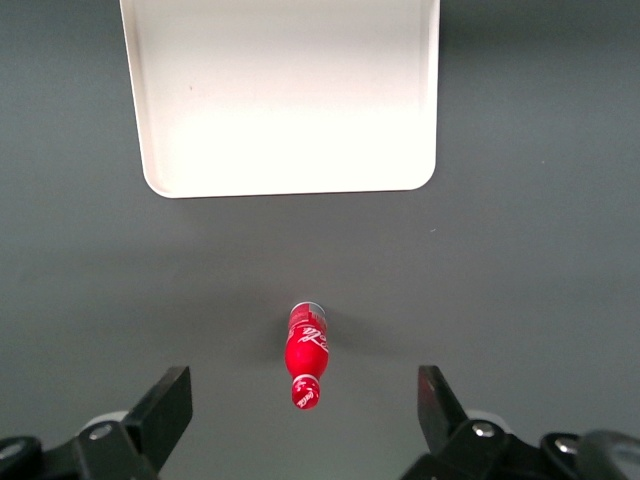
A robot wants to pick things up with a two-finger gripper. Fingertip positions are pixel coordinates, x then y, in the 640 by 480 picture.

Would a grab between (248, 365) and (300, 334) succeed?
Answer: No

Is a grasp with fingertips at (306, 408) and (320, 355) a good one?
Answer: Yes

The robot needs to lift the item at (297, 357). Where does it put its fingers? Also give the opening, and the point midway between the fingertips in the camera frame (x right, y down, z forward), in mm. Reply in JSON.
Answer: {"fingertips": [[280, 380], [331, 380]], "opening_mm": 55, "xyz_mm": [-20, 151, 416]}

